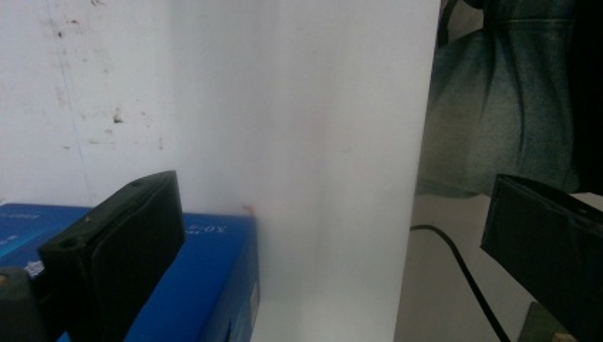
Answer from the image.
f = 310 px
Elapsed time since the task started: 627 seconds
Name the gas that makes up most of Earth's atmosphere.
Nitrogen
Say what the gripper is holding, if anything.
Nothing; its jaws are apart.
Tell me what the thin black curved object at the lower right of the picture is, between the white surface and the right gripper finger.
It is a black cable.
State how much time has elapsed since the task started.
627 seconds
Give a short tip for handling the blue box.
Grip its sides without crushing it.
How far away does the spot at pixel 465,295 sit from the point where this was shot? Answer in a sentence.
From the lens, the spot at pixel 465,295 is about 1.100 metres away.
